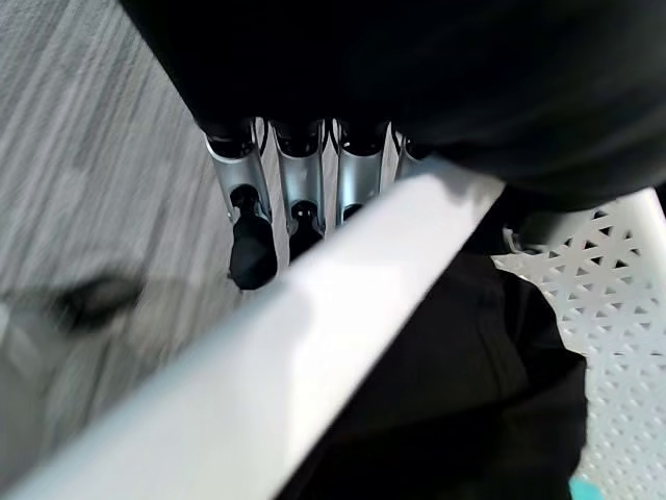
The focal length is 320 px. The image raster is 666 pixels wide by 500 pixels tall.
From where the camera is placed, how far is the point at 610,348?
185 mm

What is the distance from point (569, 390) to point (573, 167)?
0.355 feet

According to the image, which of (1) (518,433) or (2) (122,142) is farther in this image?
(2) (122,142)

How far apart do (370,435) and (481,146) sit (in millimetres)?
97

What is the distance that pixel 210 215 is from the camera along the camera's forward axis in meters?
0.625

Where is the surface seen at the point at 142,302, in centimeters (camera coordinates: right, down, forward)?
(-33.1, 5.6, 54.6)

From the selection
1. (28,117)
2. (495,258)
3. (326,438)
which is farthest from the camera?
(28,117)

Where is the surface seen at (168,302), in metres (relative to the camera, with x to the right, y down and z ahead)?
(-0.299, 0.058, 0.566)

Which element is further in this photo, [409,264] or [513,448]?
[513,448]

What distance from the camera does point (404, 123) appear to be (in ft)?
0.220

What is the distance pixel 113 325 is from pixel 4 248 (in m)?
0.177

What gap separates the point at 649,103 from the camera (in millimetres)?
49

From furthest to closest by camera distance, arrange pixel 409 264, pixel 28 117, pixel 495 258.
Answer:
pixel 28 117 > pixel 495 258 > pixel 409 264

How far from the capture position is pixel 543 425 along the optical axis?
11.7cm

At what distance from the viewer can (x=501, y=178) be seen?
0.241ft

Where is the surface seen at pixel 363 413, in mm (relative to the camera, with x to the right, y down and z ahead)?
(8, 51, 117)

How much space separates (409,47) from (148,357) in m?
0.618

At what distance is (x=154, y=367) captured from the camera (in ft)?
1.792

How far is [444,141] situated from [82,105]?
683 mm

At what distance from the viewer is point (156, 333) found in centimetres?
55.2

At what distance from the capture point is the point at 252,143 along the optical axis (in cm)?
11.0

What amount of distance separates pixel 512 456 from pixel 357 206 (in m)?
0.103

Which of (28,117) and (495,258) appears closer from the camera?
(495,258)
